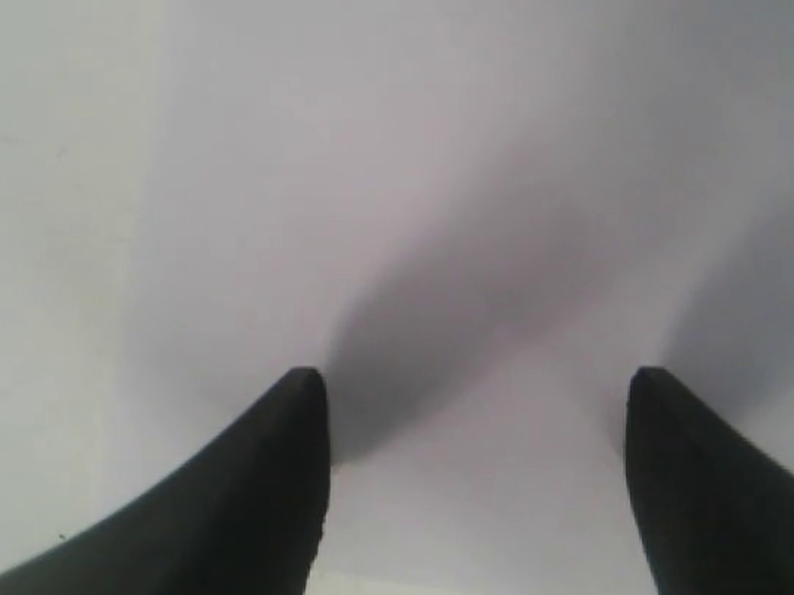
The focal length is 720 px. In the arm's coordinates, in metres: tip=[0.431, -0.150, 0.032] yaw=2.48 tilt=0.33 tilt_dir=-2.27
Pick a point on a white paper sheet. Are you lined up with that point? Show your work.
White paper sheet: pixel (492, 160)
Going straight down, the gripper lands at: (477, 413)
Gap right in the image ≈ 0.003 m
Gap up in the image ≈ 0.044 m
Image right, in the arm's axes = (cos(yaw), sin(yaw)) = (cos(2.48), sin(2.48)) = (-0.789, 0.614)
Image up, in the arm's axes = (-sin(yaw), cos(yaw)) = (-0.614, -0.789)
Move = gap right × image right + gap up × image up = 0.003 × (-0.789, 0.614) + 0.044 × (-0.614, -0.789) = (-0.029, -0.033) m
Goal = tip + move = (0.431, -0.150) + (-0.029, -0.033) = (0.402, -0.183) m
Length of the move = √((-0.029)² + (-0.033)²) = 0.044 m
Lined up (within 0.02 m)? 0.044 ≥ 0.02, so no
